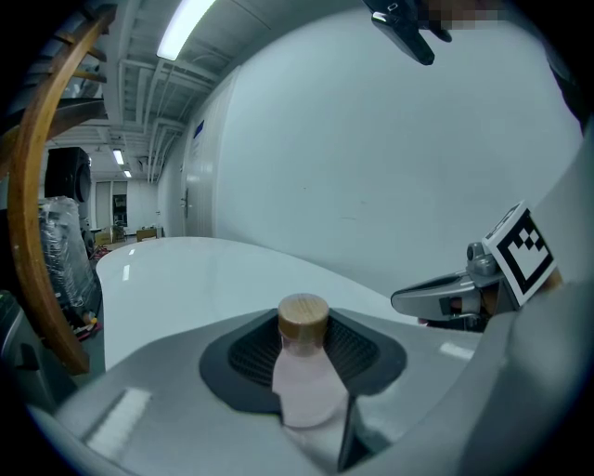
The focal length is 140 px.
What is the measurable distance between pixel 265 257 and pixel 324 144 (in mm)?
424

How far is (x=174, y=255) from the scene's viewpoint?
421 millimetres

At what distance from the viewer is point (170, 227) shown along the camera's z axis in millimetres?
2051

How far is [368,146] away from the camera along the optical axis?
31.8 cm

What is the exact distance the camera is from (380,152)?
306mm

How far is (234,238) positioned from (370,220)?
64.7 cm

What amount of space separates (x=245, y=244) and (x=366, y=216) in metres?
0.493

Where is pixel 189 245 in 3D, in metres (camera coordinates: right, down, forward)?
(-0.488, 0.022, 0.536)

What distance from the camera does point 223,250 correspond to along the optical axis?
20.33 inches

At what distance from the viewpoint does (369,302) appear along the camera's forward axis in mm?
265

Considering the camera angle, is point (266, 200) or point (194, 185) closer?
point (266, 200)

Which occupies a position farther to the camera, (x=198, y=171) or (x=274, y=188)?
(x=198, y=171)

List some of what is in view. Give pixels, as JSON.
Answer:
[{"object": "bottle", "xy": [306, 376]}]

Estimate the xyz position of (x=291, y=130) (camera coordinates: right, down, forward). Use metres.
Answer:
(-0.024, -0.413, 0.442)

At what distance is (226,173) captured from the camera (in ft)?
2.306

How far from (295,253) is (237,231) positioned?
1.231ft

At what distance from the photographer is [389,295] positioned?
33.5 cm

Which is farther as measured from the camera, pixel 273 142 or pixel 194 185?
pixel 194 185
